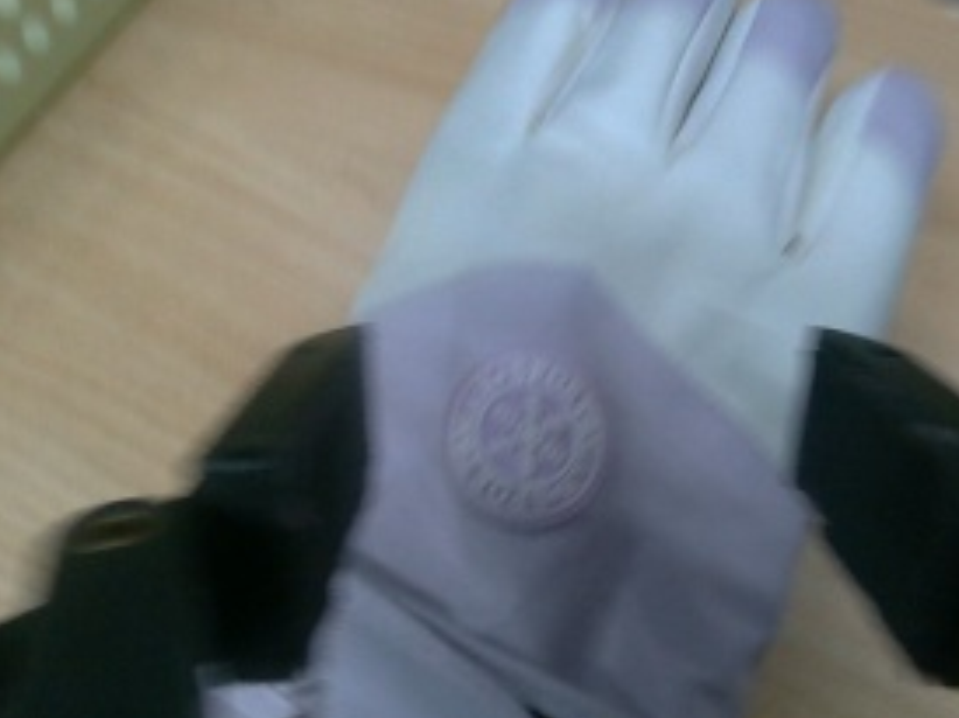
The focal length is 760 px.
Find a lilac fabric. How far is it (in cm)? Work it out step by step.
Location: (579, 527)
Edge pixels: (462, 647), (680, 373)
Apparent size = sqrt((680 - 462)^2 + (647 - 373)^2) = 350 px
Actual size ≈ 5.9 cm
Distance = focal length * actual size / apparent size = 760 * 5.9 / 350 = 12.8 cm
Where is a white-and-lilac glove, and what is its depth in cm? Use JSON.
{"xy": [642, 229], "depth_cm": 14.2}
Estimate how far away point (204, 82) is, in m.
0.274
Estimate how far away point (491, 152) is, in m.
0.157
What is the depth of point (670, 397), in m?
0.134
